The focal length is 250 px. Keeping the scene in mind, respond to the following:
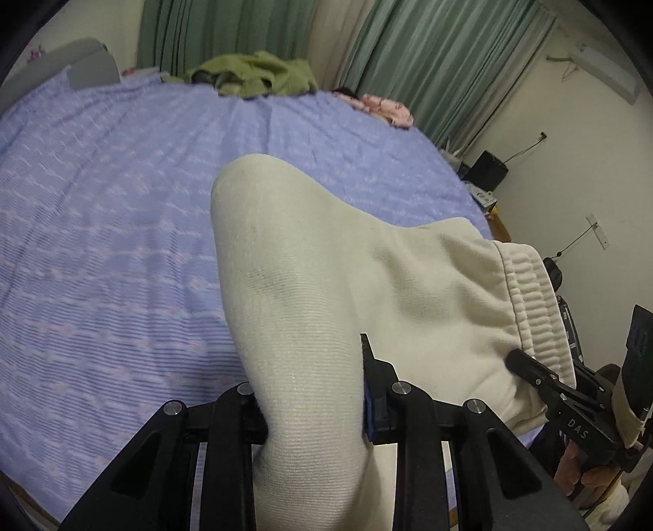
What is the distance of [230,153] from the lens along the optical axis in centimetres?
52.6

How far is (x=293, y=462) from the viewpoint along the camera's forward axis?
6.3cm

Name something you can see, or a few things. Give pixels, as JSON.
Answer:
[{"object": "lilac patterned bedspread", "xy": [102, 204]}]

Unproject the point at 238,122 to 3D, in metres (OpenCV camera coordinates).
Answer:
(-0.256, -0.469, 0.623)

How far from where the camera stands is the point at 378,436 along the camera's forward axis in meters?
0.068

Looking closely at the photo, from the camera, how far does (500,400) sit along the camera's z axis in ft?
0.462

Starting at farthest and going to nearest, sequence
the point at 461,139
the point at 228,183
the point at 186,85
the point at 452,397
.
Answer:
1. the point at 461,139
2. the point at 186,85
3. the point at 452,397
4. the point at 228,183

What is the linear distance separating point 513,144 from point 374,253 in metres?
2.782

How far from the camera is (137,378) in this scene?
25.9 cm

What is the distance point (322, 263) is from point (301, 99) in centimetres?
108.3

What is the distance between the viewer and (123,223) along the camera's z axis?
0.353 m

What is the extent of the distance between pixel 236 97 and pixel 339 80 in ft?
4.120

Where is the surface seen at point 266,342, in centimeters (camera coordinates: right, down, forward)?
(-1.9, 2.1, 8.0)

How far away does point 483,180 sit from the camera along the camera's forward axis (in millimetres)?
2010

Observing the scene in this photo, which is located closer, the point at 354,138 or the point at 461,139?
the point at 354,138

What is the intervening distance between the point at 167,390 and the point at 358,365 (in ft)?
1.030

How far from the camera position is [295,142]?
2.089 feet

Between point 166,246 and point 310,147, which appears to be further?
point 310,147
